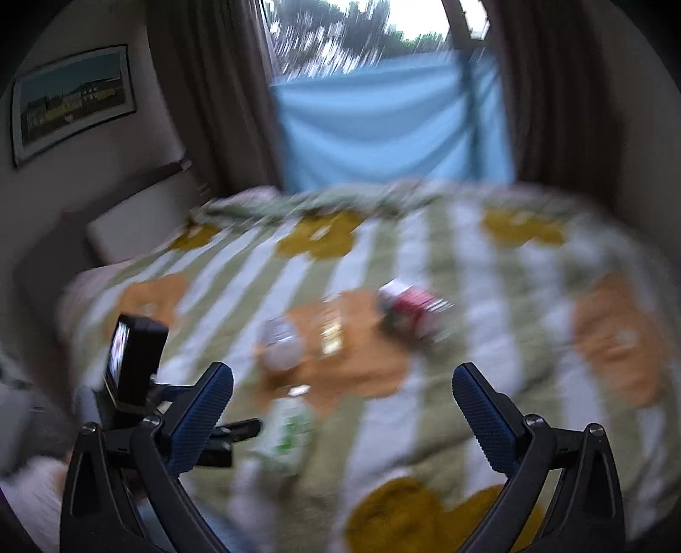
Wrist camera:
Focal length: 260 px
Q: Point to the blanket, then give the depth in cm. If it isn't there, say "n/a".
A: x=489, y=297, 40.2 centimetres
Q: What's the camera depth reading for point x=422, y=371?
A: Looking through the camera, point x=422, y=371 is about 33.2 centimetres away.
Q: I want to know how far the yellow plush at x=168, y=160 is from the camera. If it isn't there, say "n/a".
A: n/a
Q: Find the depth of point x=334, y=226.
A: The photo places point x=334, y=226 at a depth of 70.7 centimetres.
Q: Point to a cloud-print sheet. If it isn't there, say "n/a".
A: n/a
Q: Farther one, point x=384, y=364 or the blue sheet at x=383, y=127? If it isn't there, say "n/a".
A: Of the pair point x=384, y=364 and the blue sheet at x=383, y=127, the one farther out is the blue sheet at x=383, y=127.
